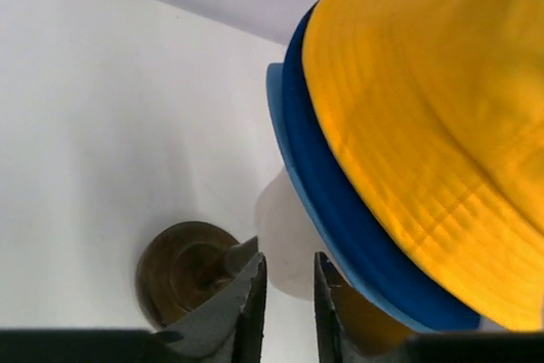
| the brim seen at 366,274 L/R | right |
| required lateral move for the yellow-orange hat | right |
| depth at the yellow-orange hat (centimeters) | 17.1 |
